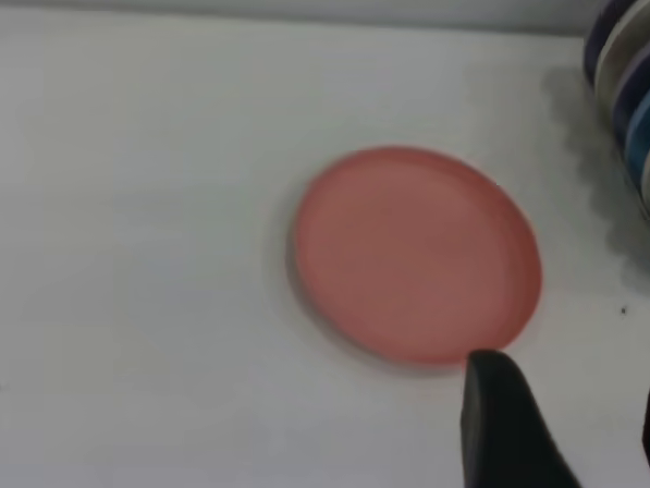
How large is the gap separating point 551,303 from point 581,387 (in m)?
0.06

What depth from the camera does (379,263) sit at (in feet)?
1.50

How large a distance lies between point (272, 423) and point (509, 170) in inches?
11.69

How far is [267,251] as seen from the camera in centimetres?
45.2

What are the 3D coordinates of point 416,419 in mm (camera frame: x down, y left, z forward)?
(108, -56, 408)

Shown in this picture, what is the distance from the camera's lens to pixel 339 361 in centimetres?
41.7

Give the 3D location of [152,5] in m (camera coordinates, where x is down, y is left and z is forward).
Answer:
(-0.207, 0.149, 0.584)

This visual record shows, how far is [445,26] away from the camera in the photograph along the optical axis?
2.125 ft

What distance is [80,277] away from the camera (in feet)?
1.34

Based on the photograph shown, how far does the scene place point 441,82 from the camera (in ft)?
1.98

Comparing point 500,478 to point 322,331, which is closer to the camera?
point 500,478

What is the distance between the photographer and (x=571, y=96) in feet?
2.07

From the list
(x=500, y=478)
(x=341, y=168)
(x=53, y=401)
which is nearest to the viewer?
(x=500, y=478)

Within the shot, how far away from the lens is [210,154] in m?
0.49

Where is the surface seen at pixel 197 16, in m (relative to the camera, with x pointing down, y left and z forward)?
(-0.198, 0.111, 0.585)

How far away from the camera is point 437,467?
0.40m

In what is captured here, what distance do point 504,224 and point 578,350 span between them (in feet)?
0.35

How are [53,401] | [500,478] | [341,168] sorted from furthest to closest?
[341,168] > [53,401] > [500,478]

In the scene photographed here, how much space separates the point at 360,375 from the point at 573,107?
1.182ft

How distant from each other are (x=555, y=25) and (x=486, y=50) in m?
0.08

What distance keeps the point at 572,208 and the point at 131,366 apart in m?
0.36

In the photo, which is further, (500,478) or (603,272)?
(603,272)
